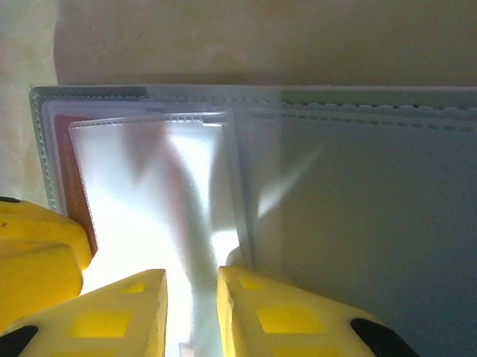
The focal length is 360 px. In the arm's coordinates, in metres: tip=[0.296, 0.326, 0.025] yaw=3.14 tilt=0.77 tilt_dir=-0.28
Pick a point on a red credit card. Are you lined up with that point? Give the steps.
Red credit card: pixel (78, 211)
Where the gripper would land if it went straight down: (208, 274)
Offset right in the image ≈ -0.053 m
Offset up in the image ≈ 0.005 m
Image right, in the arm's axes = (cos(yaw), sin(yaw)) = (cos(3.14), sin(3.14)) = (-1.000, 0.002)
Image up, in the arm's axes = (-sin(yaw), cos(yaw)) = (-0.002, -1.000)
Move = offset right × image right + offset up × image up = -0.053 × (-1.000, 0.002) + 0.005 × (-0.002, -1.000) = (0.053, -0.005) m
New position = tip + move = (0.296, 0.326) + (0.053, -0.005) = (0.349, 0.321) m
Distance to move = √(0.053² + (-0.005)²) = 0.053 m
Lined up (within 0.02 m)? 0.053 ≥ 0.02, so no
